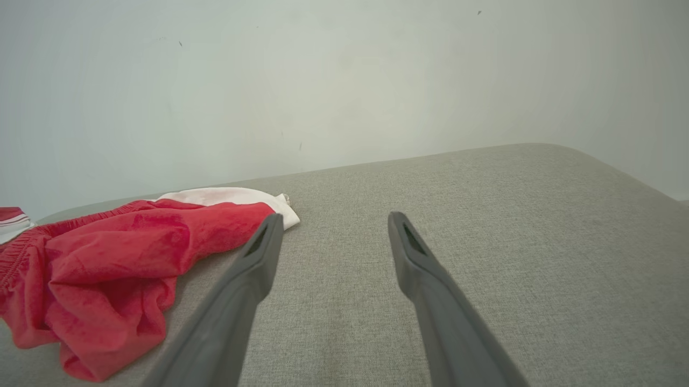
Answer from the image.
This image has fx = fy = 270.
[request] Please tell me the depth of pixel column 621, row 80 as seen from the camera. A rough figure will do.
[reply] 50 cm
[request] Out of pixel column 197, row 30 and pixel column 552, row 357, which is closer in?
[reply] pixel column 552, row 357
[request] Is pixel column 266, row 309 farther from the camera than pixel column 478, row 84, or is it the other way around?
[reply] pixel column 478, row 84
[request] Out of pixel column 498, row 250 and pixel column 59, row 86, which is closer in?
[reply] pixel column 498, row 250
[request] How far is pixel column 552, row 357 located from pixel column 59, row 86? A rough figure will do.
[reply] 96 cm
